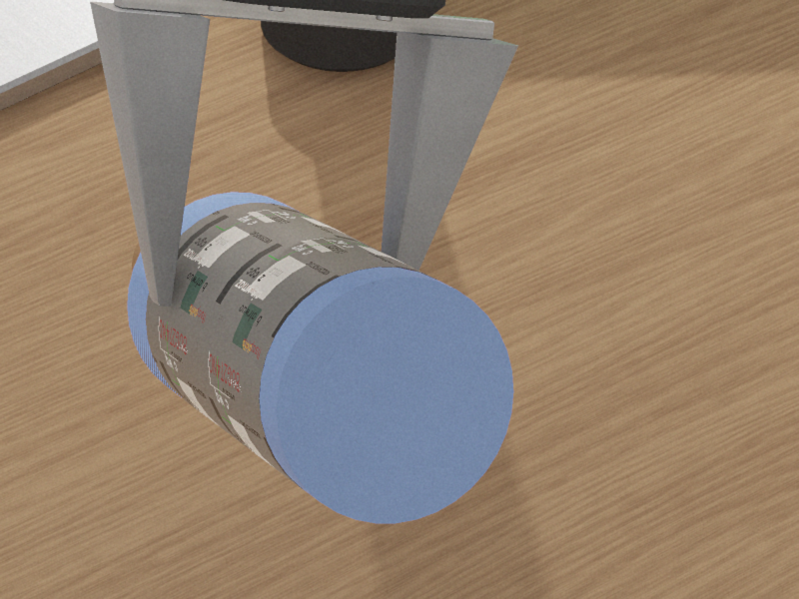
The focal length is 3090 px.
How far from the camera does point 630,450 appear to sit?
1.102m

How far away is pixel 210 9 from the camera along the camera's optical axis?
0.919 m

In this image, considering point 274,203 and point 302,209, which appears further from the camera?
point 302,209

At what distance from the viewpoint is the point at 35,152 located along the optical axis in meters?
1.231

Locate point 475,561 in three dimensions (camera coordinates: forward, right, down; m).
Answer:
(1.058, 0.026, 0.090)

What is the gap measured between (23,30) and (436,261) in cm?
21.6

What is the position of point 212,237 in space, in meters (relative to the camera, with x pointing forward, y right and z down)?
(0.936, -0.057, -0.019)

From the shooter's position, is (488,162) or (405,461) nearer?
(405,461)

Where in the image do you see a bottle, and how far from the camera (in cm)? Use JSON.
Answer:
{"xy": [328, 358], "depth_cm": 84.0}

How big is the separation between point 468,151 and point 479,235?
0.808ft

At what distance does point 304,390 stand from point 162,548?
0.237m

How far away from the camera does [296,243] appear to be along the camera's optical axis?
89.8cm

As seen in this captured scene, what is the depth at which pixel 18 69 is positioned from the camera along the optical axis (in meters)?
1.253

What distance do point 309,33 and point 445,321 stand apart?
42.9 cm

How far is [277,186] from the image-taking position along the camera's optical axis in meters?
1.216

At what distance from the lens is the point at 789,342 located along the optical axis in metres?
1.147

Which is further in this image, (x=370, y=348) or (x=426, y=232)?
(x=426, y=232)

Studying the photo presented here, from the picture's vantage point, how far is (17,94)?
1.251 m
